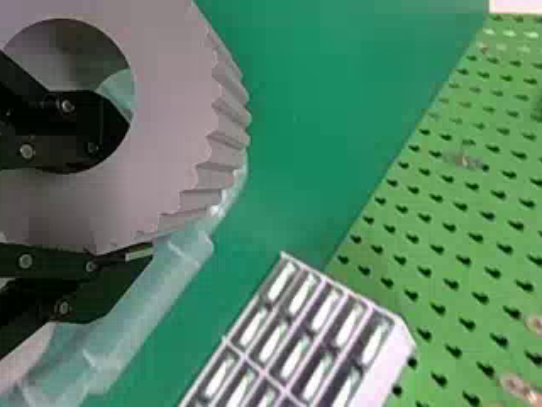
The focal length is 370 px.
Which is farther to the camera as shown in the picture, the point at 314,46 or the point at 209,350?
the point at 209,350

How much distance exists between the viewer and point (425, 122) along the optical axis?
2.672ft

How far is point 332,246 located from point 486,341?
314mm

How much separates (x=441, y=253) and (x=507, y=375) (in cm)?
22.2

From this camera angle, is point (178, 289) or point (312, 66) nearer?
point (178, 289)

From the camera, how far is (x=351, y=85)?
0.594 m

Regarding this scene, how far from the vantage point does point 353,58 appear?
572 millimetres

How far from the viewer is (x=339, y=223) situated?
0.721m

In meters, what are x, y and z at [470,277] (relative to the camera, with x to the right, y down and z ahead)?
(0.344, 0.127, 0.602)

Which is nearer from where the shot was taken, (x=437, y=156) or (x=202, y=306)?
(x=202, y=306)

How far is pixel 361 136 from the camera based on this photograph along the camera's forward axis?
2.197 ft

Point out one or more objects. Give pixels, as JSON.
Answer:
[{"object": "ring", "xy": [176, 119]}]

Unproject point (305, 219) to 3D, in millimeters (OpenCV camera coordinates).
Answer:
(61, 28, 632)

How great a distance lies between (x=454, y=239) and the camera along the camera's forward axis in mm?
647

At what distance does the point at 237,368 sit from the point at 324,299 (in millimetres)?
162

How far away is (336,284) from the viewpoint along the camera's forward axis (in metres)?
0.542

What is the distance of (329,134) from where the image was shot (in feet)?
1.960

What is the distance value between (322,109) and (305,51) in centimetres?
9.7
